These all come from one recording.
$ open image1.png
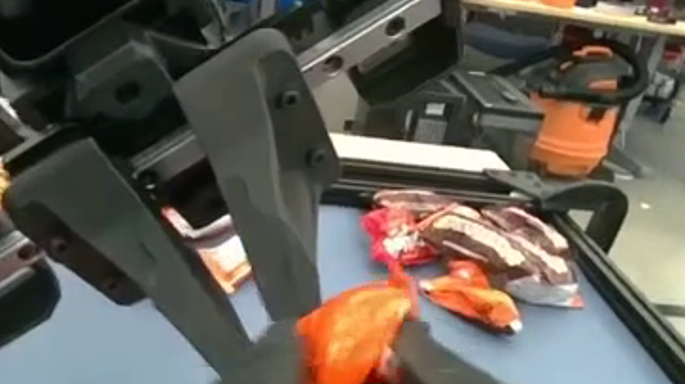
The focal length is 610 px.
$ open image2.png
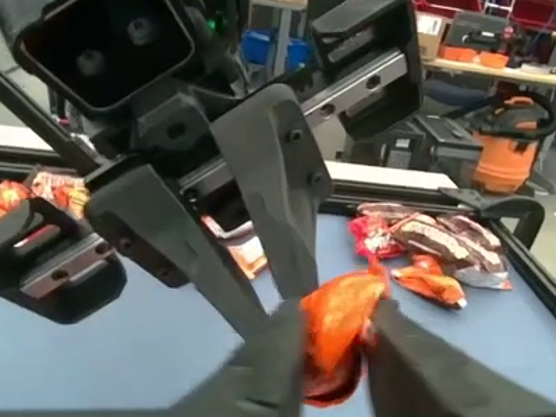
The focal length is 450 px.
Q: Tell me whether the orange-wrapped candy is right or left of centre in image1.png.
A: right
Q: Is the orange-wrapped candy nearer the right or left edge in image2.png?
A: right
